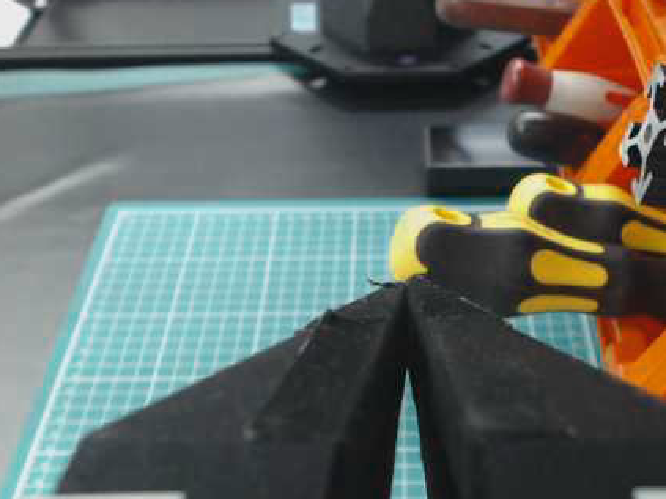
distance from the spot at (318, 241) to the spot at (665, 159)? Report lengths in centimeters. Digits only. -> 39.5
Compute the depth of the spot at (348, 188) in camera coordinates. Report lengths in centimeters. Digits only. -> 60.3
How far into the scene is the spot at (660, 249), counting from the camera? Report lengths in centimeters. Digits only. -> 29.9
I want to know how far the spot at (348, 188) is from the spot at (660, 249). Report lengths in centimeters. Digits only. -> 31.9
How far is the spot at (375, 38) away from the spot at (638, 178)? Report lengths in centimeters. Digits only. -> 53.5
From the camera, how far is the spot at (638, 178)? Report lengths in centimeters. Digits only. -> 17.5
